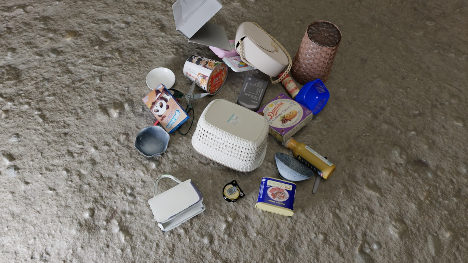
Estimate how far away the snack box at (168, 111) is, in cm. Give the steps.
Endpoints: (151, 91), (180, 126)
Actual size ~ 15.3 cm
Apparent size = sqrt((180 - 151)**2 + (126 - 91)**2) = 45 px
Focal length ~ 340 px
Depth = focal length * actual size / apparent size = 340 * 15.3 / 45 = 115.6 cm
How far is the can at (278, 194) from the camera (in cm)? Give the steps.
Endpoints: (258, 192), (294, 200)
Actual size ~ 11.2 cm
Apparent size = sqrt((294 - 258)**2 + (200 - 192)**2) = 37 px
Depth = focal length * actual size / apparent size = 340 * 11.2 / 37 = 102.9 cm
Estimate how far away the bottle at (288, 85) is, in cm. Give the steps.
Endpoints: (280, 73), (296, 95)
Actual size ~ 10.0 cm
Apparent size = sqrt((296 - 280)**2 + (95 - 73)**2) = 27 px
Depth = focal length * actual size / apparent size = 340 * 10.0 / 27 = 125.9 cm
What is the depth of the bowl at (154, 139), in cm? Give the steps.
Endpoints: (134, 141), (168, 141)
Actual size ~ 11.0 cm
Apparent size = 168 - 134 = 34 px
Depth = focal length * actual size / apparent size = 340 * 11.0 / 34 = 110.0 cm
